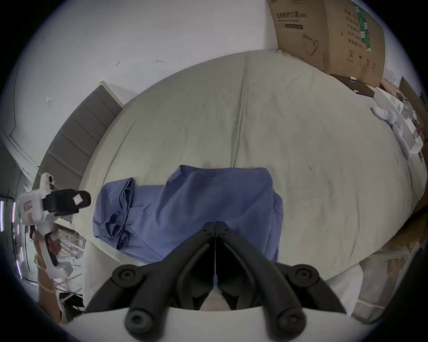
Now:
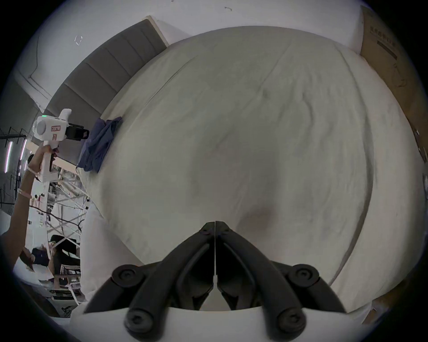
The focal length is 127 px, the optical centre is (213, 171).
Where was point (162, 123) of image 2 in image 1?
[118, 176]
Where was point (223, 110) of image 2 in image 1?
[143, 160]
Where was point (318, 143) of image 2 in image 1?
[186, 158]
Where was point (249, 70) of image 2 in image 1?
[160, 125]
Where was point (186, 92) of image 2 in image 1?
[128, 153]
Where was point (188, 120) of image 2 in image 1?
[129, 171]
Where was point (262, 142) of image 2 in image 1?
[157, 171]
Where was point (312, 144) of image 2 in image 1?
[183, 160]
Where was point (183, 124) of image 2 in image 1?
[127, 174]
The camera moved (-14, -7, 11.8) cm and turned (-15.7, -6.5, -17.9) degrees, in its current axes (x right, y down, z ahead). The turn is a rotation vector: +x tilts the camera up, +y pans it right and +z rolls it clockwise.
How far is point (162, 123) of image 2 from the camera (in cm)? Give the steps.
In image 1: (118, 176)
Lens distortion: too large to triangulate
Depth by eye ≈ 22.1 cm
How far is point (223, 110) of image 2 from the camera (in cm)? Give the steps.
In image 1: (143, 160)
Lens distortion: too large to triangulate
Depth by eye ≈ 18.5 cm
